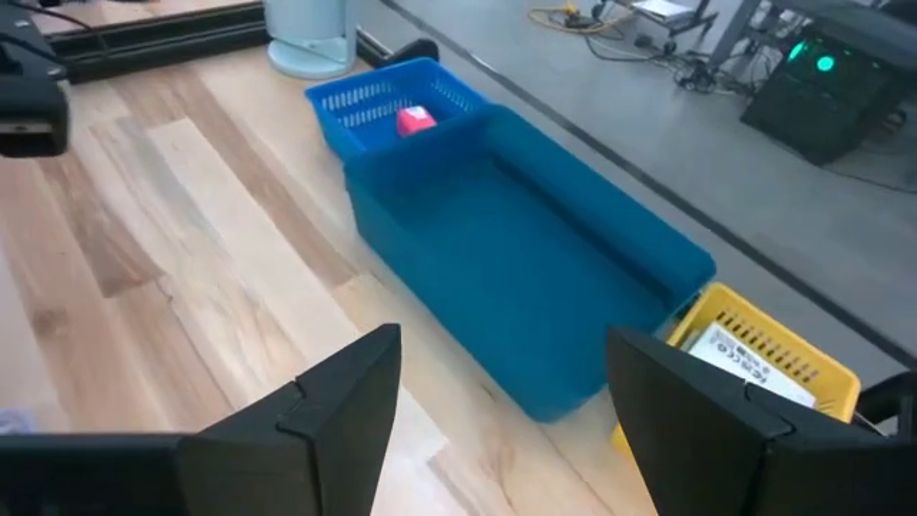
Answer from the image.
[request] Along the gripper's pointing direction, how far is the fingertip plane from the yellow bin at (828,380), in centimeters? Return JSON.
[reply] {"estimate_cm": 17.8}
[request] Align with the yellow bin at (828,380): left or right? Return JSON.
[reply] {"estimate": "right"}
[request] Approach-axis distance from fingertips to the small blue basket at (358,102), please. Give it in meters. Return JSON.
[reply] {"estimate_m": 0.409}
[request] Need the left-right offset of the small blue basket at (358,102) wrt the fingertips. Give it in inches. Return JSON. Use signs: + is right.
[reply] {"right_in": -4.6}
